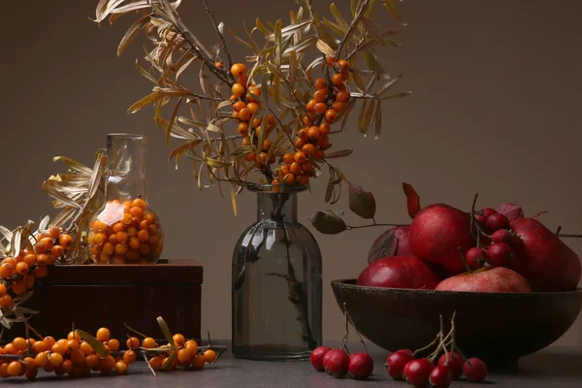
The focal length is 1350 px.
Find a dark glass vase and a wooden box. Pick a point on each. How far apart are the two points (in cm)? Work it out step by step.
Dark glass vase: pixel (276, 283), depth ≈ 101.7 cm
Wooden box: pixel (118, 298), depth ≈ 102.0 cm
Offset across the image ≈ 12.0 cm
Depth offset = 102.0 - 101.7 = 0.3 cm
Distance = sqrt(offset across the image^2 + depth offset^2) = sqrt(12.0^2 + 0.3^2) = 12.0 cm
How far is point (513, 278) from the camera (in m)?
0.94
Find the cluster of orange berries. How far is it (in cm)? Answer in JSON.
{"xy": [316, 126], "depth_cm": 101.0}
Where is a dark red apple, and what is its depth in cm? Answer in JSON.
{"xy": [486, 281], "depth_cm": 94.0}
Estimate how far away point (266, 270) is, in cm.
101.8
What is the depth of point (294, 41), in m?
1.05
